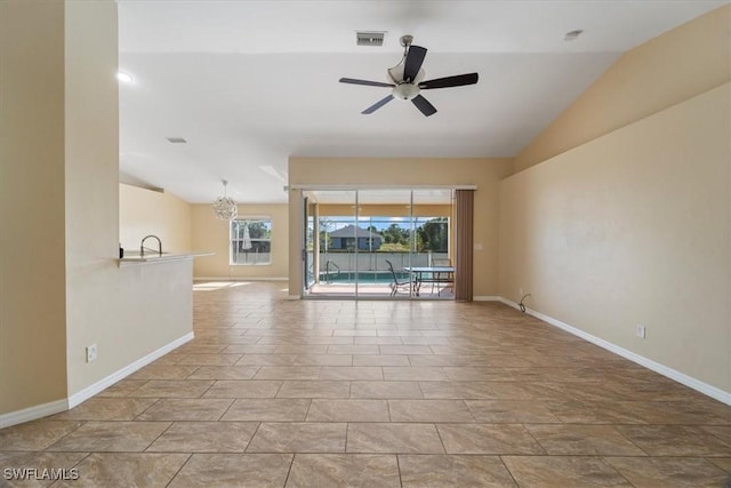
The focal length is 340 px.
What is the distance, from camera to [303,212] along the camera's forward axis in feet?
23.7

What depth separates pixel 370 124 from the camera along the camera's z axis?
19.5ft

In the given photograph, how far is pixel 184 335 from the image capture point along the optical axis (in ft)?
13.9

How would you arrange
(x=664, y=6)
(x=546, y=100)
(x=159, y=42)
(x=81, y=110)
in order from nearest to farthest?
(x=81, y=110) → (x=664, y=6) → (x=159, y=42) → (x=546, y=100)

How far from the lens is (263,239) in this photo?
11.0 metres

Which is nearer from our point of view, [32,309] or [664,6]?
[32,309]

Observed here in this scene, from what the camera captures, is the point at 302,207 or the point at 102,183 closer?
the point at 102,183

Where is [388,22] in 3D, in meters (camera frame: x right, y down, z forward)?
(0.24, -2.29, 3.56)

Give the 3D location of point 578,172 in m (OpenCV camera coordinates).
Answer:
(2.90, -0.98, 4.70)

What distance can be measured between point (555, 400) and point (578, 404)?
0.51 ft

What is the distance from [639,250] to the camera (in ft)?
11.9

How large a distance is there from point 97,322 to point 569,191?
569cm

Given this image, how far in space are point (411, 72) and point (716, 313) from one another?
11.0ft

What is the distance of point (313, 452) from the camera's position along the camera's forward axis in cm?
204

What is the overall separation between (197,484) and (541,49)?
5.19 m

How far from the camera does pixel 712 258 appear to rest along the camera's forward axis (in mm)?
2830

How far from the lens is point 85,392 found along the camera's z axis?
8.89 ft

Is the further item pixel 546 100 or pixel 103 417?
pixel 546 100

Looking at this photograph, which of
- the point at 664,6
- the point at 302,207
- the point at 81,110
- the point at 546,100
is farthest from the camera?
the point at 302,207

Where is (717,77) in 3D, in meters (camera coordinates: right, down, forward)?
(3.27, -1.55, 3.20)

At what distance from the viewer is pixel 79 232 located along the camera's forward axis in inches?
105

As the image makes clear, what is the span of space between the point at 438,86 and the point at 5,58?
3.47 m

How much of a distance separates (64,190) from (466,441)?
3.32 meters
